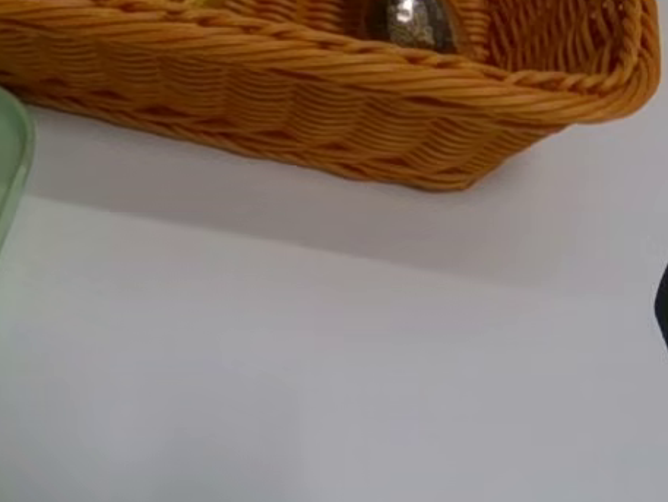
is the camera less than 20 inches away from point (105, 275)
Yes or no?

yes

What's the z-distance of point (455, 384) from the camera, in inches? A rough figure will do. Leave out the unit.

14

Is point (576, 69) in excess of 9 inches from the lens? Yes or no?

yes

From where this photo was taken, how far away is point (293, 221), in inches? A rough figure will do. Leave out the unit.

15

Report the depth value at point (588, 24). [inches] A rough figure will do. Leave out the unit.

15

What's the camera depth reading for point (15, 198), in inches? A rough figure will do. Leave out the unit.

14

